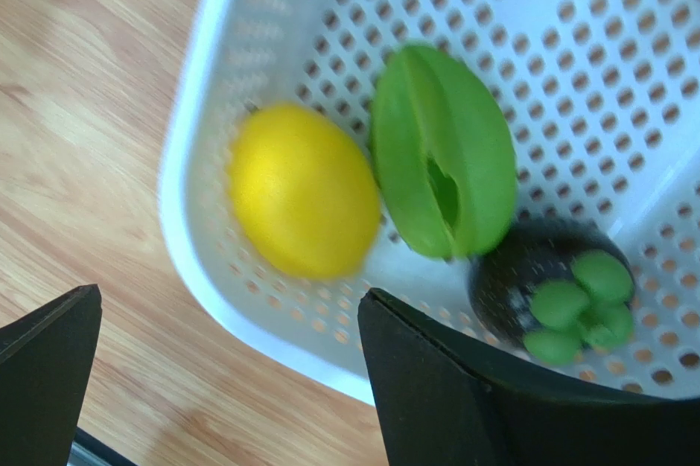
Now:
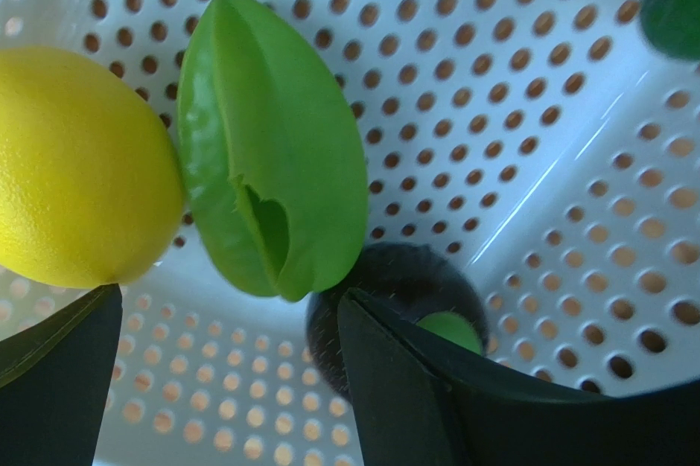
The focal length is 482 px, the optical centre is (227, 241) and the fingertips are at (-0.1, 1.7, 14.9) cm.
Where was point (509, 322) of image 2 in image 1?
[650, 284]
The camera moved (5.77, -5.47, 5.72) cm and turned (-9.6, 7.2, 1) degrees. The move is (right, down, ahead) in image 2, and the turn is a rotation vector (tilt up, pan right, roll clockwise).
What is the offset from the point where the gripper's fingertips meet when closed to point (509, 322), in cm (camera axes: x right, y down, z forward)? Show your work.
Same point in image 1: (650, 284)
Lens distortion: small
With the camera's turn undone = (650, 284) rotated by (9.6, -7.2, -1) degrees = (553, 196)
Parallax in y = 196 - 322 = -126 px
Pixels from centre = 196 - 241 = -45 px
Depth = (focal length * move down - pixels from centre * move ahead) / parallax = (482 * (-5.47) - (-45) * 5.72) / (-126) = (-2636.54 - (-257.4)) / (-126) = -2379.14 / (-126) = 18.9 cm
Right of the camera = (x - centre x) * depth / focal length = (509 - 227) * 18.9 / 482 = 11.1 cm
Down from the camera = (y - centre y) * depth / focal length = (322 - 241) * 18.9 / 482 = 3.2 cm
From the fingertips = (right, down, depth) - fingertips = (11.1, 3.2, 18.9) - (-0.1, 1.7, 14.9) = (11.2, 1.5, 4.0) cm
Is that point where the fingertips would close? no
